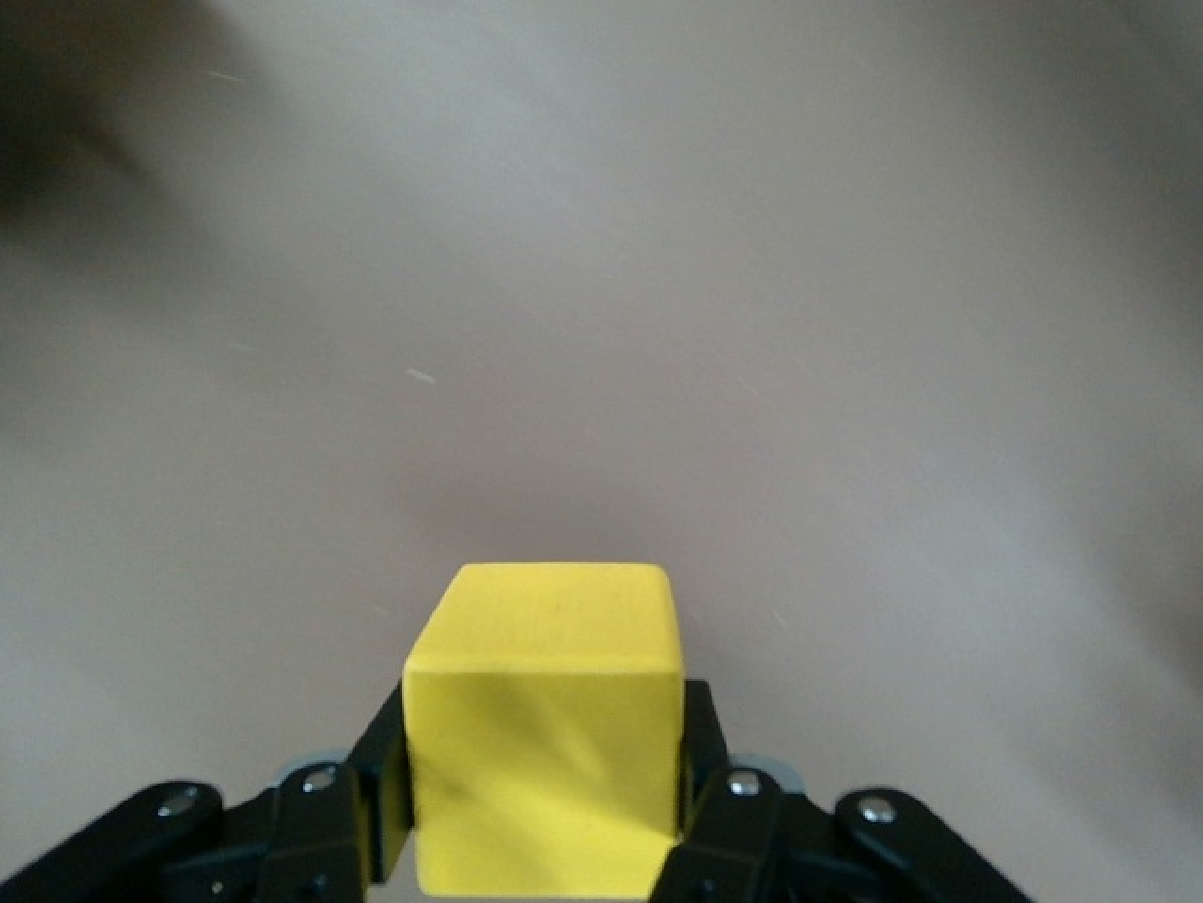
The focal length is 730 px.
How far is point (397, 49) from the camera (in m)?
0.386
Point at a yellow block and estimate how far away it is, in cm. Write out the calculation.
Location: (546, 668)
Opposite edges: (406, 731), (681, 731)
Apparent size = 681 - 406 = 275 px
Real size ≈ 5.2 cm
Distance from the camera = focal length * real size / apparent size = 730 * 5.2 / 275 = 13.8 cm
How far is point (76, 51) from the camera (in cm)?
38.1
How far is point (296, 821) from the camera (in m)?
0.105
